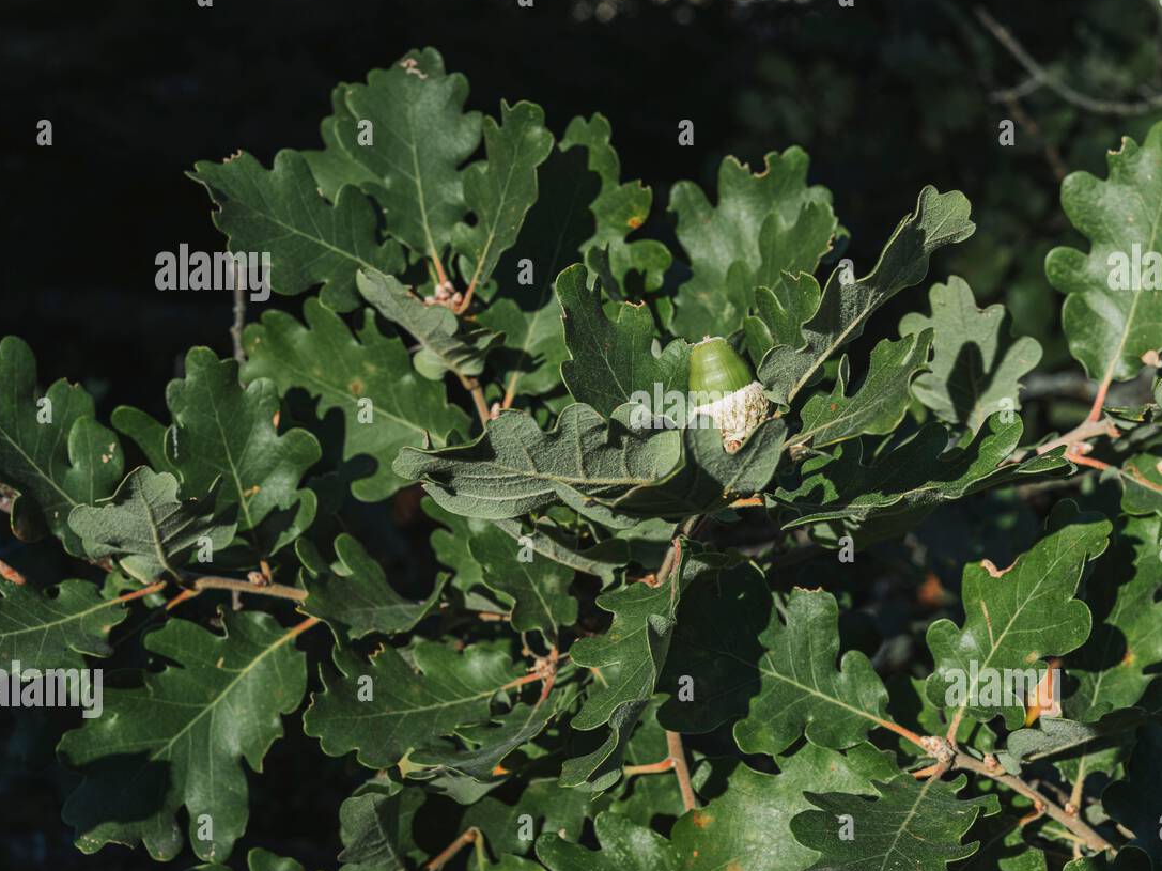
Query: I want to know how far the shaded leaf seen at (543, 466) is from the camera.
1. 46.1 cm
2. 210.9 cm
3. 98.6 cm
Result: 1
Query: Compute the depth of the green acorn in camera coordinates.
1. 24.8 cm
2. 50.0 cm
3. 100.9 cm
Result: 2
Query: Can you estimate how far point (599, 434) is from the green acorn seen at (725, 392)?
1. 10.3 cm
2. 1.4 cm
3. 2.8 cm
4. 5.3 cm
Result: 4
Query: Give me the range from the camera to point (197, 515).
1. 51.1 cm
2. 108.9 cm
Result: 1
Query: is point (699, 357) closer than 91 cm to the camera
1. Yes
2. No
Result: 1
